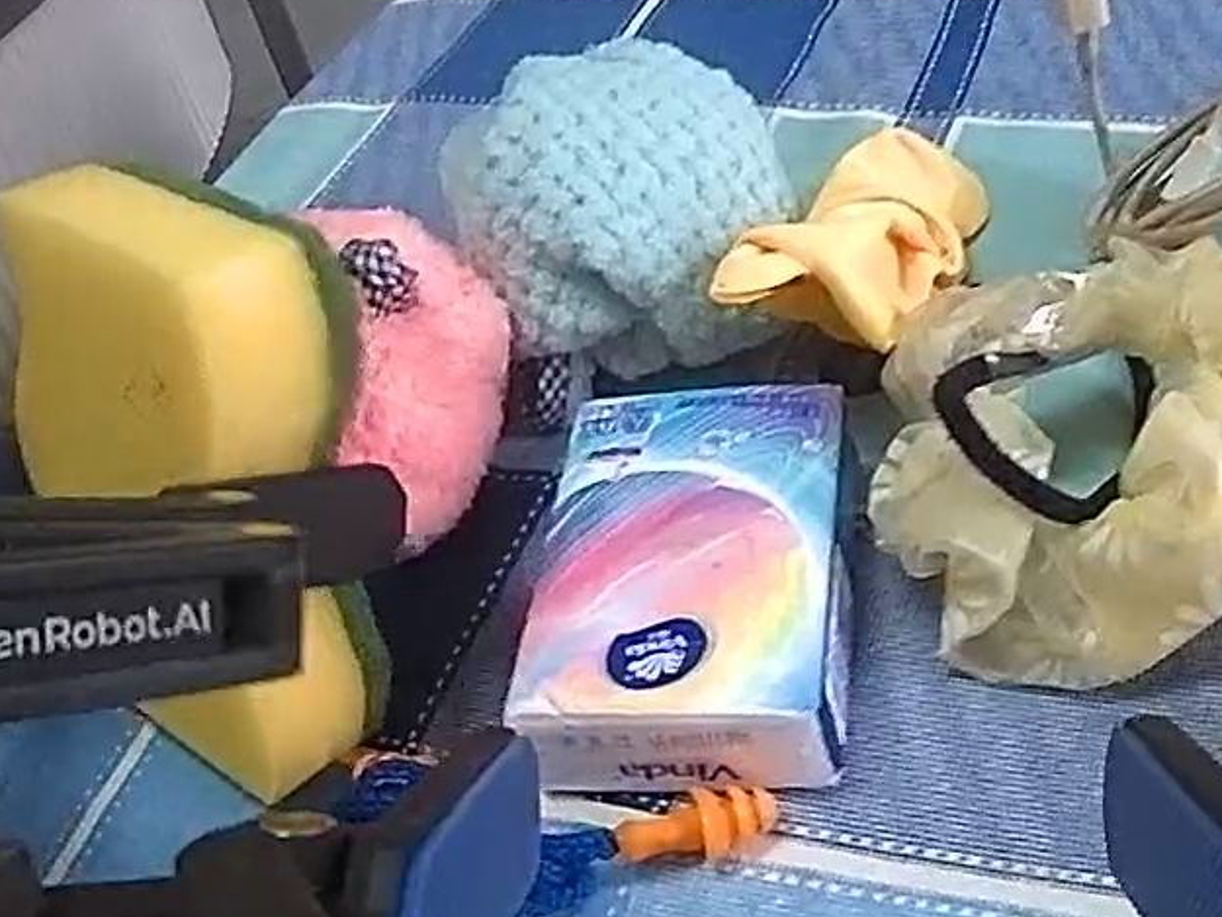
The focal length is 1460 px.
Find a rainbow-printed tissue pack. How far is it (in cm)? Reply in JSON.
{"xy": [691, 581], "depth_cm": 21.1}
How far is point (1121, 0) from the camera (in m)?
0.365
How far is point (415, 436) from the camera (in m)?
0.241
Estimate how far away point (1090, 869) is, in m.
0.196
